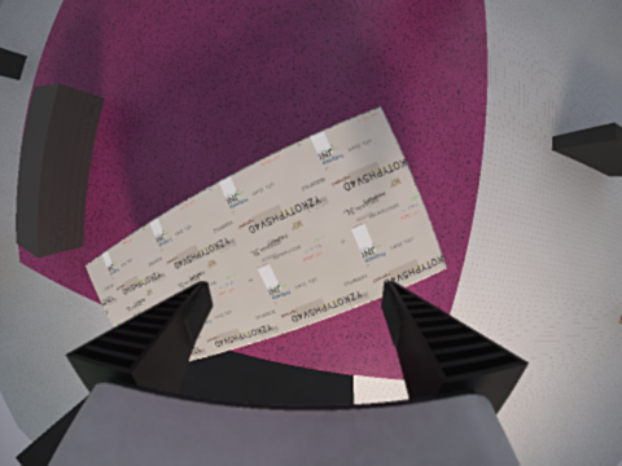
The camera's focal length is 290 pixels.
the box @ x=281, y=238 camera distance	15.4 cm
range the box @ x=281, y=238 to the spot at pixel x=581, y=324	187.5 cm
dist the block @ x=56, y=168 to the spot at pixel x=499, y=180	136.2 cm
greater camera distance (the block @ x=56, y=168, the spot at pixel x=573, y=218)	the spot at pixel x=573, y=218
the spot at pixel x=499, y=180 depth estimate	103.4 cm
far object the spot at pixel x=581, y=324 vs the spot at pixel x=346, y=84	the spot at pixel x=581, y=324
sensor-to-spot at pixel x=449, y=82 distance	19.8 cm
